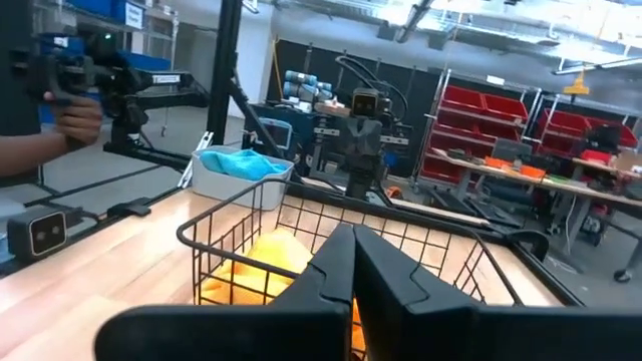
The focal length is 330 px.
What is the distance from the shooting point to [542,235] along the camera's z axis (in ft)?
2.363

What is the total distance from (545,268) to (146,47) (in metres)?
4.512

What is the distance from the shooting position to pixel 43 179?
2.584 meters

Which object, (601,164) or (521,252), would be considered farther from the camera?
(601,164)

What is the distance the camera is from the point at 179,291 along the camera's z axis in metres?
0.370

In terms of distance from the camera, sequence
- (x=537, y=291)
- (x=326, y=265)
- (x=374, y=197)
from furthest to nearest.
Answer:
(x=374, y=197), (x=537, y=291), (x=326, y=265)

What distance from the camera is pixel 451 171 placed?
11.618 ft

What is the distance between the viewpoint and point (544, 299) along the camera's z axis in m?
0.530

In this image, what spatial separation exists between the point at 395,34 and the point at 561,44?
193.8cm

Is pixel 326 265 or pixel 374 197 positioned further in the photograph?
pixel 374 197

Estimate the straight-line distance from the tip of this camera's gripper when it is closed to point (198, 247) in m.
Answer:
0.172

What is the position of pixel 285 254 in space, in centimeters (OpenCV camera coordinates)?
(-3.7, 7.1, 32.1)

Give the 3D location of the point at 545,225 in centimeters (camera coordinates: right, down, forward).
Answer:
(251.9, 49.1, 366.9)

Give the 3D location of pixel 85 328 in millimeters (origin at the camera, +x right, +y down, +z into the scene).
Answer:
(-218, 134, 295)

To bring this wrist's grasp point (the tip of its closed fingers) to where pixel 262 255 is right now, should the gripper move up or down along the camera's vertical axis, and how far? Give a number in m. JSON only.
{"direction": "down", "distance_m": 0.053}

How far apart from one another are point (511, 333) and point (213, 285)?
0.276 meters

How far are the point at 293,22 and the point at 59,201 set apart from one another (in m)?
3.281

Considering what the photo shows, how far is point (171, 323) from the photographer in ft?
0.114

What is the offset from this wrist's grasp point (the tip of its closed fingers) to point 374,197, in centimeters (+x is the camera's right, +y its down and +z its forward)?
(11.7, 1.9, 70.7)

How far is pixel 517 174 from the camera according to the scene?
9.127ft

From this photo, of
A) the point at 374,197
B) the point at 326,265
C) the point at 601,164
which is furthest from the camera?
the point at 601,164

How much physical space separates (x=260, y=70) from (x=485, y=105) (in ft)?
8.881

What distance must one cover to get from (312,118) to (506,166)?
1.812 metres

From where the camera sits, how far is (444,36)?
402.4 cm

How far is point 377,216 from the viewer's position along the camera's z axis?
74.7 centimetres

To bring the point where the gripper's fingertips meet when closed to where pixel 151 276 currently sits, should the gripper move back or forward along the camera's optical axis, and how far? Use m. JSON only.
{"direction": "forward", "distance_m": 0.277}

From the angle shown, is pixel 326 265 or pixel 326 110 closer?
pixel 326 265
